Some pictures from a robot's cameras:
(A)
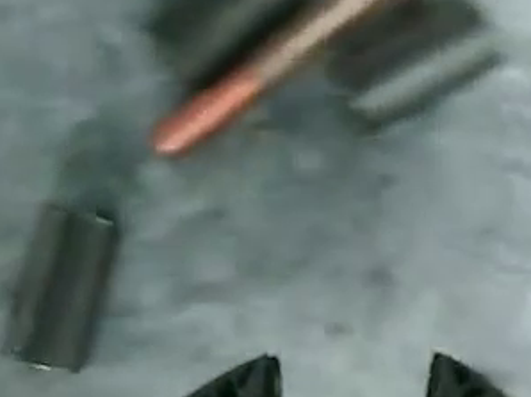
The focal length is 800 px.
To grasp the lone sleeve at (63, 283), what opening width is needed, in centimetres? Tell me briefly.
It's about 1.8 cm across.
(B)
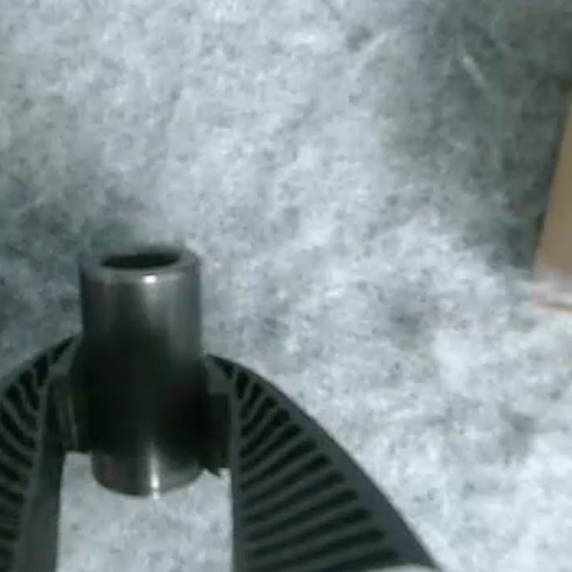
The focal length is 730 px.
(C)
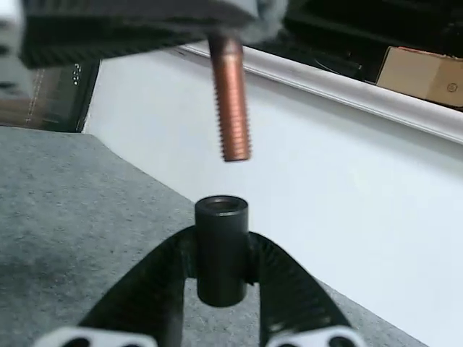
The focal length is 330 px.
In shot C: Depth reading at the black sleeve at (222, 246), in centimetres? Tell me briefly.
It's about 11.3 cm away.
